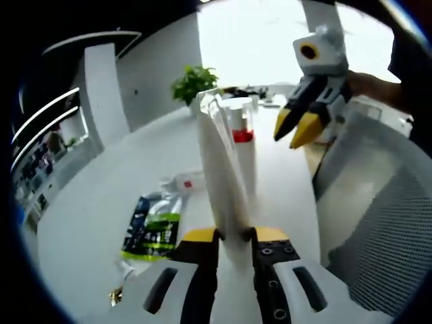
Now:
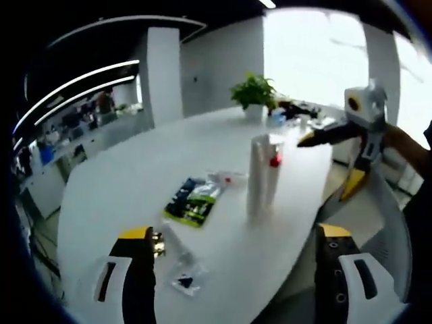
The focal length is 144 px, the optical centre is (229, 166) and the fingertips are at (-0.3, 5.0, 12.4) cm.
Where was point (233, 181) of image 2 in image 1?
[195, 185]
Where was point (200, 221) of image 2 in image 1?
[170, 251]
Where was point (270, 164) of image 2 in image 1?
[236, 139]
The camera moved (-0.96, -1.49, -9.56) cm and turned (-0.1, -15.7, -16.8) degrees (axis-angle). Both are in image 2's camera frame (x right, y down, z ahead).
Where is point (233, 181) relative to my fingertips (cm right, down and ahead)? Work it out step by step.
In image 1: (195, 185)
Lens distortion: small
With the camera's turn undone = (195, 185) rotated by (0.1, 15.7, 16.8) degrees = (231, 180)
Parallax in x = 231 - 233 = -2 px, too small to triangulate
Depth ≈ 39.3 cm
Right of the camera = (x - centre x) · depth / focal length = (233 - 229) · 39.3 / 144 = 1.1 cm
Down from the camera = (y - centre y) · depth / focal length = (181 - 166) · 39.3 / 144 = 4.1 cm
From the fingertips = (right, down, depth) - fingertips = (1.1, 4.1, 39.3) - (-0.3, 5.0, 12.4) = (1.4, -0.9, 26.9) cm
Between the fingers? no
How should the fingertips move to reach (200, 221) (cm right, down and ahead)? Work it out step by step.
In image 1: (170, 251)
Lens distortion: too large to triangulate
Depth ≈ 29.2 cm
Right of the camera ≈ -6.2 cm
Down from the camera ≈ 11.8 cm
From the fingertips = (right, down, depth) - fingertips = (-6.2, 11.8, 29.2) - (-0.3, 5.0, 12.4) = (-5.9, 6.8, 16.8) cm
Between the fingers? no
